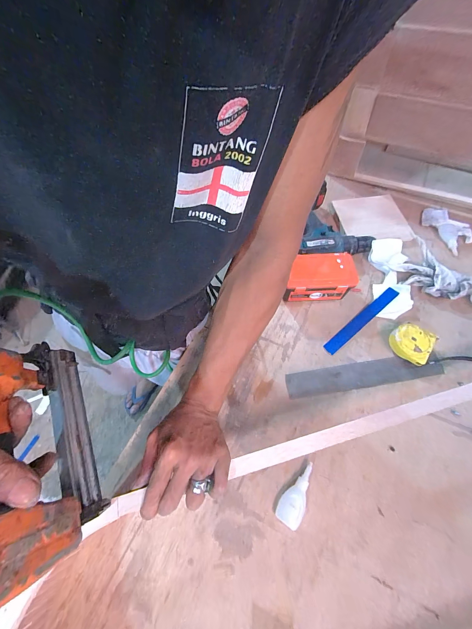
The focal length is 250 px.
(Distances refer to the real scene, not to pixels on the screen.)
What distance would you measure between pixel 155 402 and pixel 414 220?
29.23 inches

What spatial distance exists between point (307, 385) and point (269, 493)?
0.18m

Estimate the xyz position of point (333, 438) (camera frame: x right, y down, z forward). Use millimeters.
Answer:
(126, 161, 326)

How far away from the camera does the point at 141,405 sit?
1.17 m

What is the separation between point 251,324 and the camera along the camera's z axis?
13.15 inches

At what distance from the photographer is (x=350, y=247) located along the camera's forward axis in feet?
1.81

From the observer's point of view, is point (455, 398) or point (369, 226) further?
point (369, 226)

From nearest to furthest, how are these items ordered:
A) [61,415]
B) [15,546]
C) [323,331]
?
[15,546], [61,415], [323,331]

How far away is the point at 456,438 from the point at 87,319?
0.60 meters

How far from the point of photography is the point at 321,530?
1.170ft

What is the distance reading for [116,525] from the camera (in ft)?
1.20

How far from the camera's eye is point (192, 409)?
34.5 cm

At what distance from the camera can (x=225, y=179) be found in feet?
0.72

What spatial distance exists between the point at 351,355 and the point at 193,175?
41.8 cm

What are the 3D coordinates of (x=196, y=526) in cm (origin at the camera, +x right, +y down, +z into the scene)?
(-5.7, 30.6, 36.3)

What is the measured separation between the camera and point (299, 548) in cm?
34.8

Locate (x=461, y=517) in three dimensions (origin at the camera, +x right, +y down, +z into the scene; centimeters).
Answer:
(32.0, 28.8, 35.8)

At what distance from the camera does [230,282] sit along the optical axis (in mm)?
337

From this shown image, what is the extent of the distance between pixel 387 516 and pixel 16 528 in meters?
0.44

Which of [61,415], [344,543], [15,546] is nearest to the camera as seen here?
[15,546]

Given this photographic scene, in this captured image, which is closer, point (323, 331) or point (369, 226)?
point (323, 331)

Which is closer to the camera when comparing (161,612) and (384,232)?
(161,612)

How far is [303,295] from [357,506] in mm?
353
